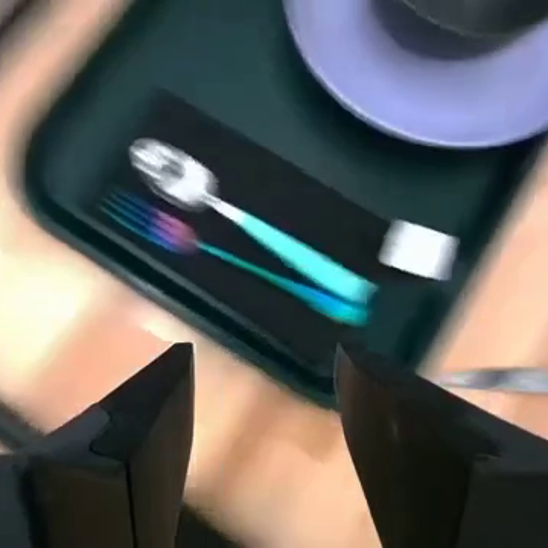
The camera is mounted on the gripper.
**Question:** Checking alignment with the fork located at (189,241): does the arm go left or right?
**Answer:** left

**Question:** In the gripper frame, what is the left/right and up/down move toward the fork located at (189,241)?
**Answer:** left 38mm, down 49mm

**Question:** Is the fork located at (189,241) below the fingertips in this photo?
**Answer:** no

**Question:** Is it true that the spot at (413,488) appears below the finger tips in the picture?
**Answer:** yes

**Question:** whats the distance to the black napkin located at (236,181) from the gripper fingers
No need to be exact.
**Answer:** approx. 299mm

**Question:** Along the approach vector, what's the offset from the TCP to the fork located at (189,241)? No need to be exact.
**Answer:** approx. 275mm

